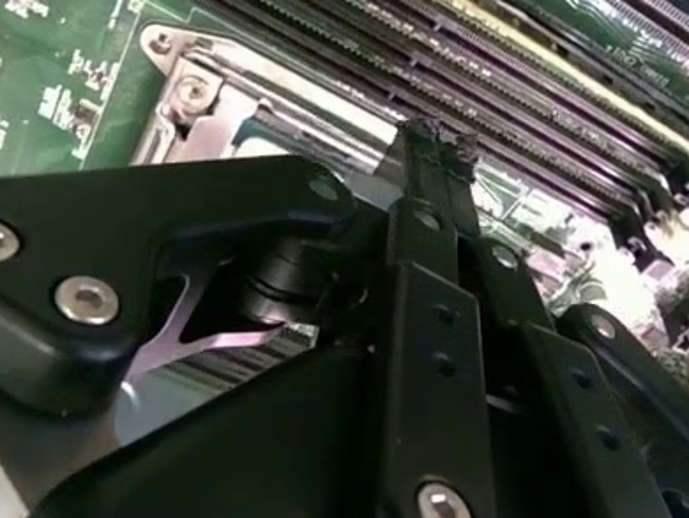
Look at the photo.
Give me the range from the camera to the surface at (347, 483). 71mm
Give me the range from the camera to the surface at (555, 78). 161mm
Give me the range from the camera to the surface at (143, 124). 183mm
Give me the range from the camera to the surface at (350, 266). 110mm
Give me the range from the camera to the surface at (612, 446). 83mm
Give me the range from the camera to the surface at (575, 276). 203mm
